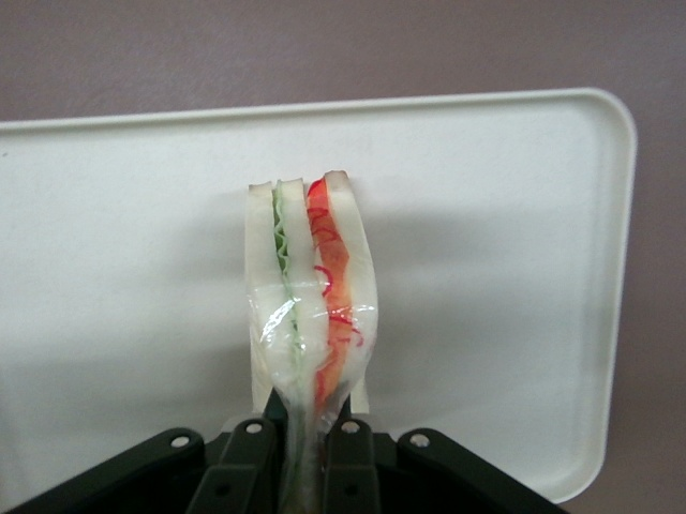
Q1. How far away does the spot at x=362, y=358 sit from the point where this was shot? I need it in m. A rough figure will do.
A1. I'd estimate 0.13 metres.

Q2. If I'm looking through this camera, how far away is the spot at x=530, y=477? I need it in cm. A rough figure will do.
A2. It's about 28 centimetres away.

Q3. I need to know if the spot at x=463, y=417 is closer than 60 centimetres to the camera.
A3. yes

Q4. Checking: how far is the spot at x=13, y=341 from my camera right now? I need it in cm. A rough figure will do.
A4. Maybe 22 centimetres.

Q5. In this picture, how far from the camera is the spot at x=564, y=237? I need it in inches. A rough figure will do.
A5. It's about 10 inches away.

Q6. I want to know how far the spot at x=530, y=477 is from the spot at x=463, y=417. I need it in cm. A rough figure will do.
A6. Roughly 7 centimetres.

